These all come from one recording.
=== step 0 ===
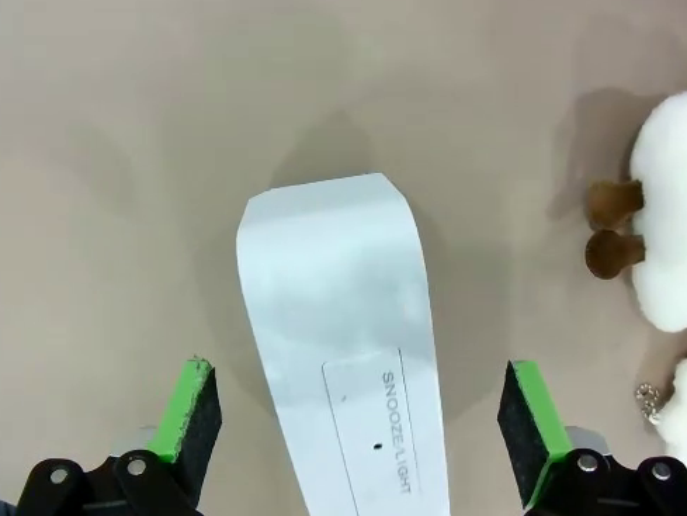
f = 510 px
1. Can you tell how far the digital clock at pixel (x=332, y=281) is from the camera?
approximately 12.9 centimeters
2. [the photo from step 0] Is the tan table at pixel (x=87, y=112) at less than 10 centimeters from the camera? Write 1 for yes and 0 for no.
0
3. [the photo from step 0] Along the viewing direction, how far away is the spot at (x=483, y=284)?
approximately 20.7 centimeters
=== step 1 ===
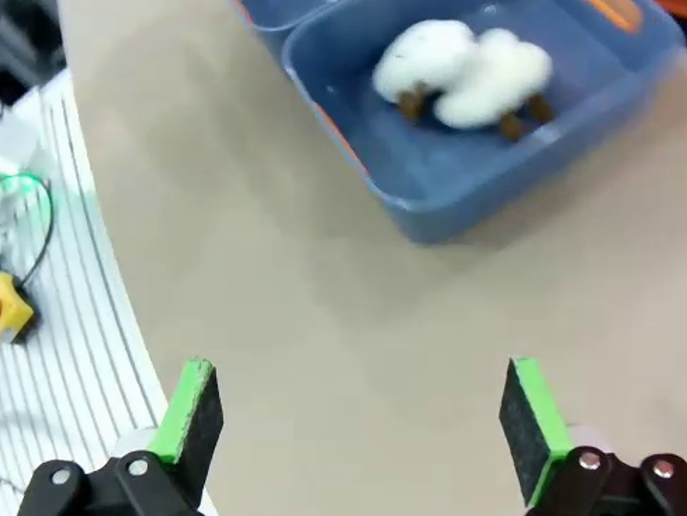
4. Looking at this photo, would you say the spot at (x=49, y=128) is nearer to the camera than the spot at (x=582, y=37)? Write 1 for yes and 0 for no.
0
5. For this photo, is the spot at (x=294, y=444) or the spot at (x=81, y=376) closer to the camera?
the spot at (x=294, y=444)
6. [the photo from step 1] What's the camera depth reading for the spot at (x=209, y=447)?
approximately 12.1 centimeters
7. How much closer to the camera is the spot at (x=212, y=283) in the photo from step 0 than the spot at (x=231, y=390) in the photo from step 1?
20.6 centimeters
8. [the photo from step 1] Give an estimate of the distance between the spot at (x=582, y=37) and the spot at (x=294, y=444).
approximately 44.3 centimeters
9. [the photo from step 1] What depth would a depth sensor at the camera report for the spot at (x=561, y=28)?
approximately 42.8 centimeters
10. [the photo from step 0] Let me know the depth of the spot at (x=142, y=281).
approximately 19.8 centimeters
